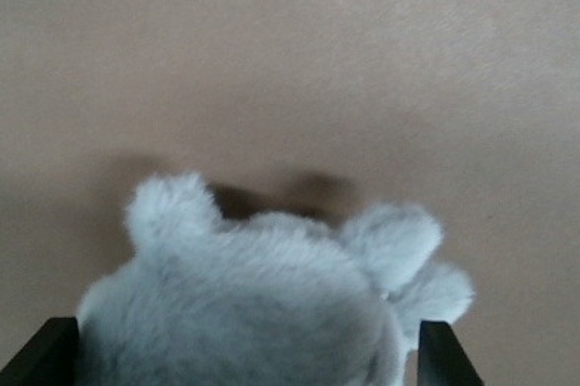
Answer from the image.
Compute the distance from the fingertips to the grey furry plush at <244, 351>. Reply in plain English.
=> Close to 3.5 centimetres.
